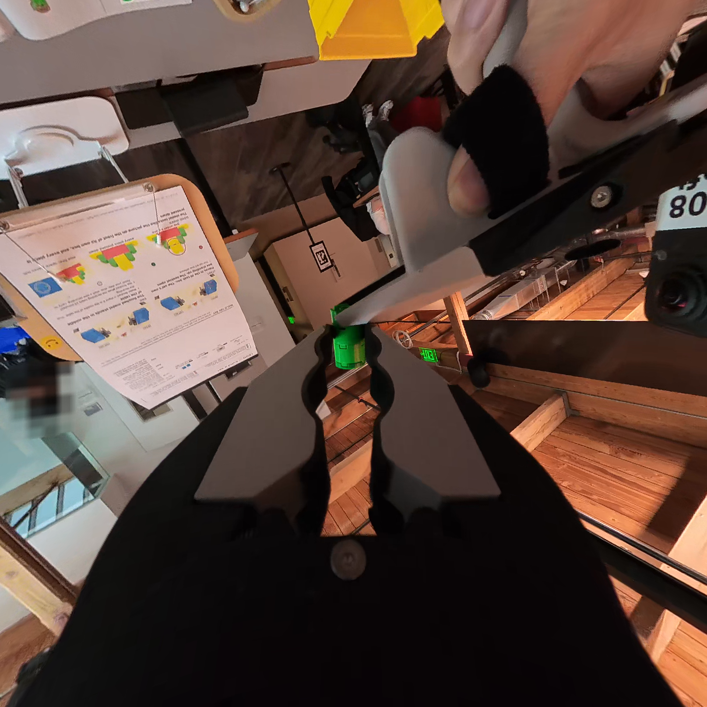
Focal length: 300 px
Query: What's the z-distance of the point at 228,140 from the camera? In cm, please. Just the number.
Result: 217.1
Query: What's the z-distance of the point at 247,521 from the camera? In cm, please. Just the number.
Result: 6.2
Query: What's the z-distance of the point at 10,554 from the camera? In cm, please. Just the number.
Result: 220.4
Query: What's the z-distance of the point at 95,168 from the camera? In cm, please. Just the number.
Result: 180.6
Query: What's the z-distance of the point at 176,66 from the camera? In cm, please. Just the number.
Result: 45.8
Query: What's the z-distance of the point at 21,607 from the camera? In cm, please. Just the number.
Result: 327.8
